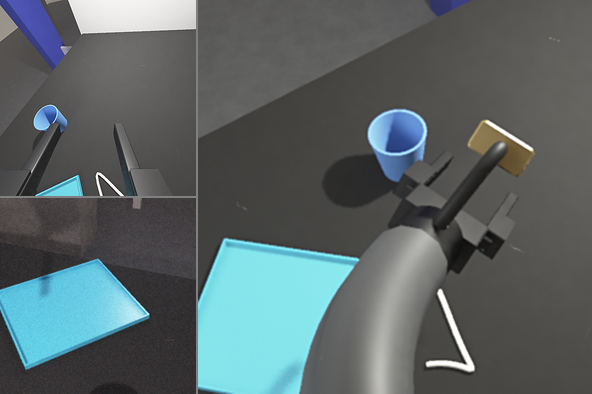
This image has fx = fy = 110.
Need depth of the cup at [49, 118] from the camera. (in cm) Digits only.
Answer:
35.8
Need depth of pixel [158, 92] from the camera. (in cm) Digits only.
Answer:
34.0
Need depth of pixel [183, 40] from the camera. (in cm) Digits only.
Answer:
43.1
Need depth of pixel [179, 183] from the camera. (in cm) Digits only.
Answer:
22.1
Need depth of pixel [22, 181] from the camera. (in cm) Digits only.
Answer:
7.0
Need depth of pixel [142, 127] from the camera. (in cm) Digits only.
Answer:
29.7
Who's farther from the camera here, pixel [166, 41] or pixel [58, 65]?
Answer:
pixel [58, 65]
